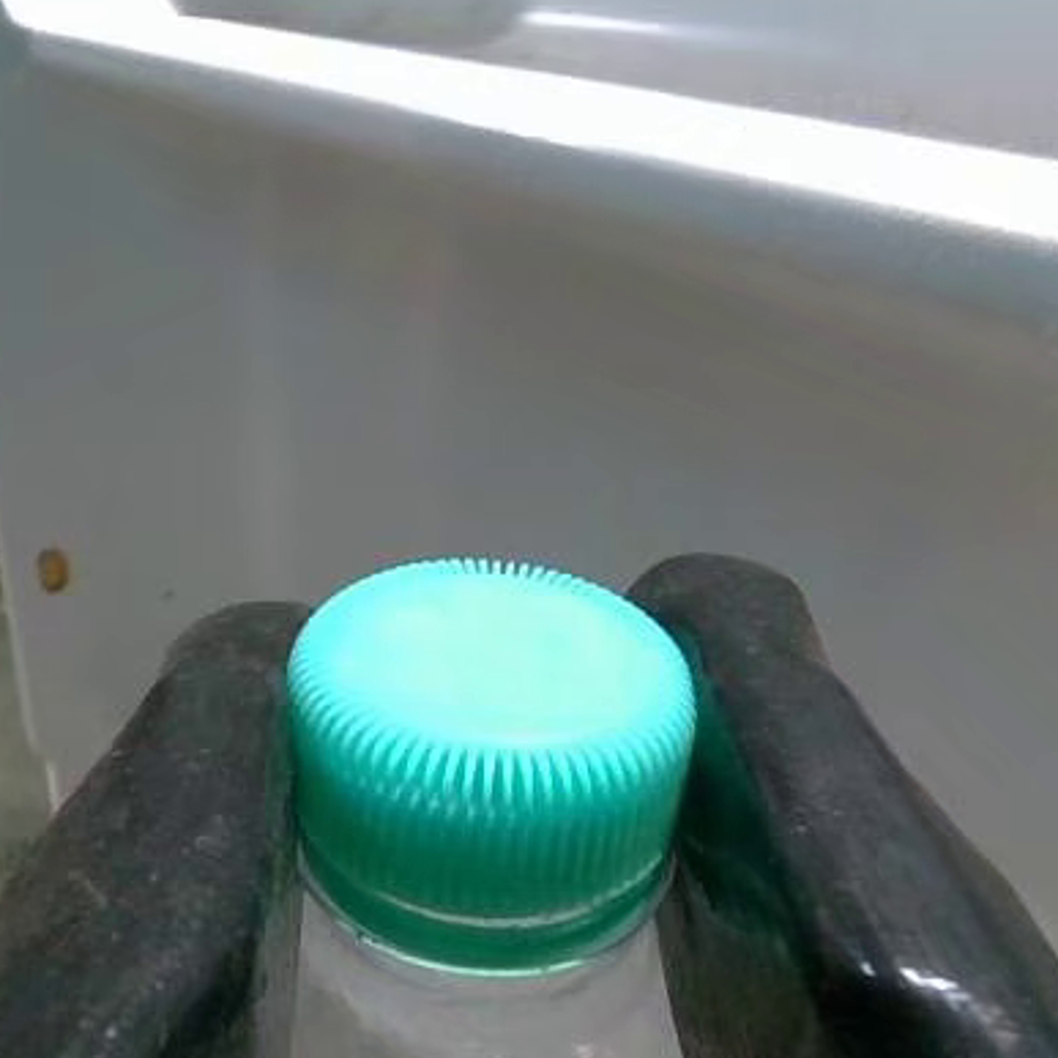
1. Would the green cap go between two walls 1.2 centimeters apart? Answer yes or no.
no
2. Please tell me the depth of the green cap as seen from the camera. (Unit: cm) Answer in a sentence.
The depth of the green cap is 7.2 centimeters.
